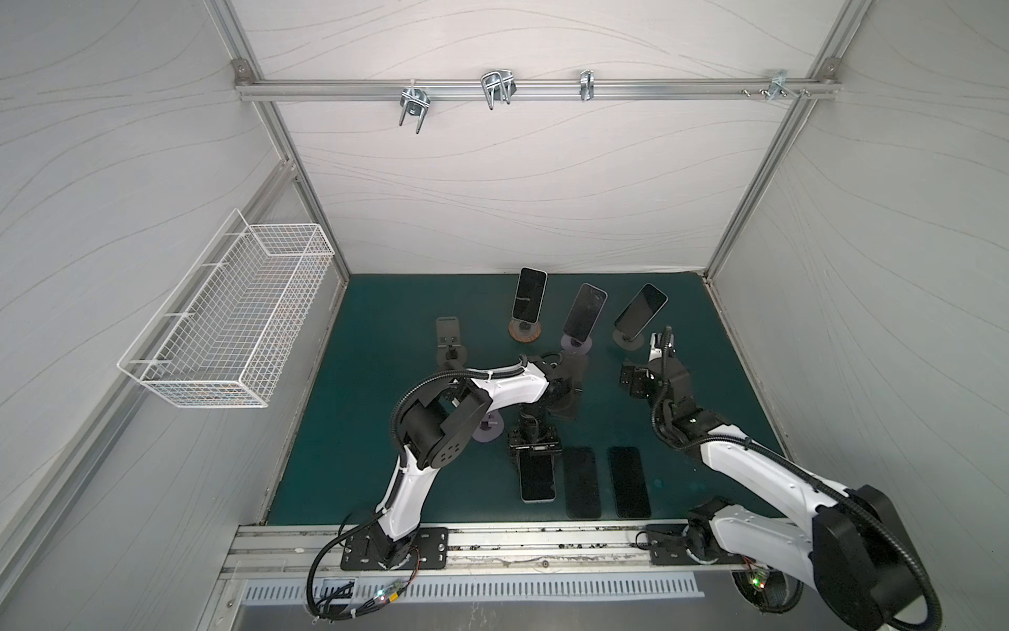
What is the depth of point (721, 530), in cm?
62.7
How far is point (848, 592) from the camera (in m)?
0.42
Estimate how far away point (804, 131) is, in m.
0.90
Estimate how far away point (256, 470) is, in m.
0.83
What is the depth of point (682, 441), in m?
0.62
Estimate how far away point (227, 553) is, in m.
0.75
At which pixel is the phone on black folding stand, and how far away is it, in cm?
(631, 491), 82.2 cm
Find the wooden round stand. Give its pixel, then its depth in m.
(525, 332), 1.100 m
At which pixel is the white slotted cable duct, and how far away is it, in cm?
(667, 587), 71.4 cm
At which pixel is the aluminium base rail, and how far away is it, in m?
(259, 550), 0.763 m
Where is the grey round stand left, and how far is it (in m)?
(451, 355), 1.058 m
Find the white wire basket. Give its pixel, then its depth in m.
(226, 342), 0.691 m
